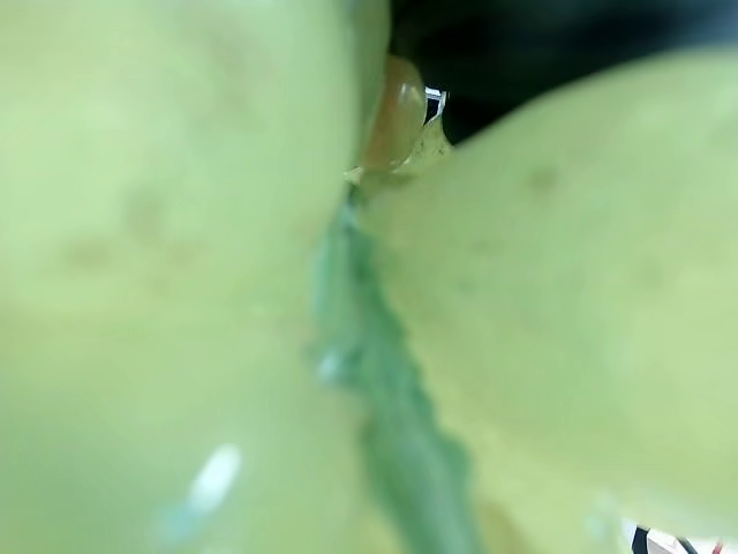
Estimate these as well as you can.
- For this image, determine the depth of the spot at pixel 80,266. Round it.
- Maybe 0.07 metres.
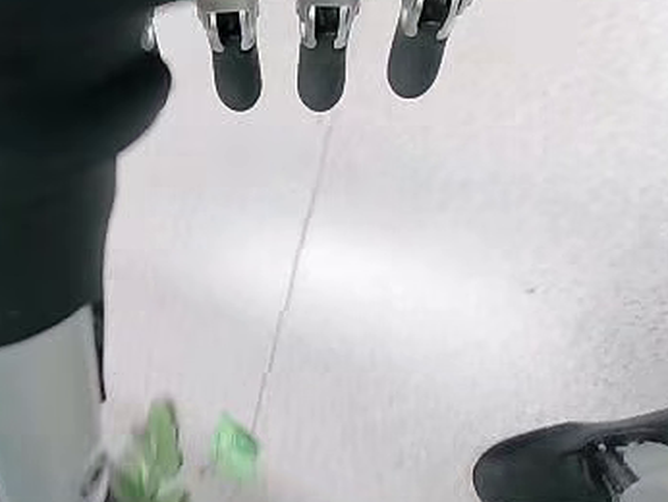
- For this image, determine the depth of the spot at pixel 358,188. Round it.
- Maybe 0.73 metres.
